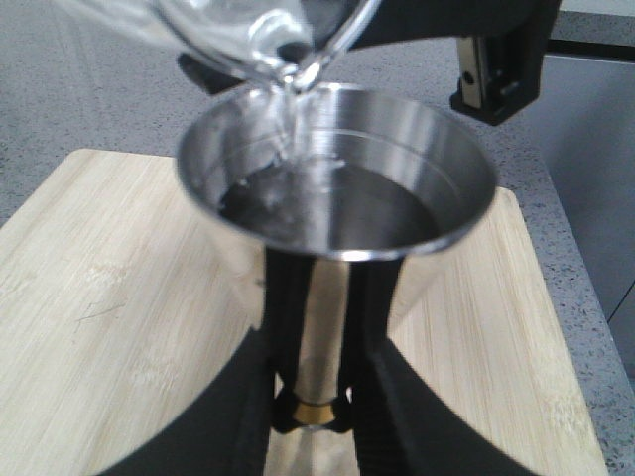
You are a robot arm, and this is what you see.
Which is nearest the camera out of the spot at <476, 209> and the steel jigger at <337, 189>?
spot at <476, 209>
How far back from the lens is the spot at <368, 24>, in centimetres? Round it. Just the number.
10
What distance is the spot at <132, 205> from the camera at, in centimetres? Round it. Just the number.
27
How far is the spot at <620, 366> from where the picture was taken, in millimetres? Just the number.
227
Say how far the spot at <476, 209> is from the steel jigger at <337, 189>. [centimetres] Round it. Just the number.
3
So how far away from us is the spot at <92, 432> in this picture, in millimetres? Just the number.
175
